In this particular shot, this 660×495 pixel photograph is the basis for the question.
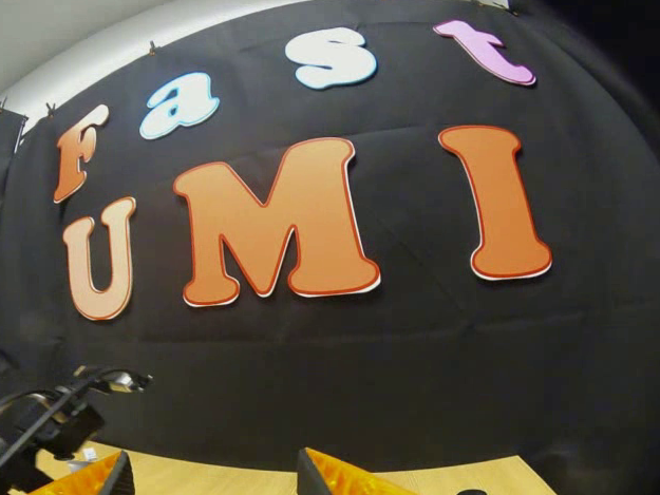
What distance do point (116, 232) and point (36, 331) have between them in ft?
1.43

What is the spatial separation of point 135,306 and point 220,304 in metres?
0.21

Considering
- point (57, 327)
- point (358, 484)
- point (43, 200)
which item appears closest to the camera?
point (358, 484)

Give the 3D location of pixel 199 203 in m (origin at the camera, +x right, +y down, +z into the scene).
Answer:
(-0.240, -0.101, 0.602)

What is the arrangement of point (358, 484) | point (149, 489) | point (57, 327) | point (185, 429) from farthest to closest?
point (57, 327) → point (185, 429) → point (149, 489) → point (358, 484)

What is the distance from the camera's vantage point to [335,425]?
1.585 feet

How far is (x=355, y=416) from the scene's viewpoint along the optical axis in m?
0.48

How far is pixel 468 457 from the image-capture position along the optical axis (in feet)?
1.44

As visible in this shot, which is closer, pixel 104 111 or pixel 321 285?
pixel 321 285

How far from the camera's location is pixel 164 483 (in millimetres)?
367

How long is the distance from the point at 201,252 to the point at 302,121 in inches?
13.52

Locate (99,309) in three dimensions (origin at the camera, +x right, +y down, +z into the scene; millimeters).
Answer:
(-512, 147, 617)

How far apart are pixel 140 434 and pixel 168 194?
1.941 ft

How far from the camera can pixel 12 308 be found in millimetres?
639

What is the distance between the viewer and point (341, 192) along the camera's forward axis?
551 millimetres

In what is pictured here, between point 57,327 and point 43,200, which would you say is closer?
point 57,327

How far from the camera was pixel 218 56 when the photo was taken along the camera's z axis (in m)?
0.72

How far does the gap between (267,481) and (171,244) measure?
53.1 centimetres

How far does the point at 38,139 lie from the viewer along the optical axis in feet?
2.71

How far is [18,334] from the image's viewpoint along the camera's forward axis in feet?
2.04

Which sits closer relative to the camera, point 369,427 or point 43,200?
point 369,427

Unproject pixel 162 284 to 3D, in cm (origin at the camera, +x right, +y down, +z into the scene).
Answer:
(-32.4, 7.6, 59.3)

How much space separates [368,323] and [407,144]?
0.34m
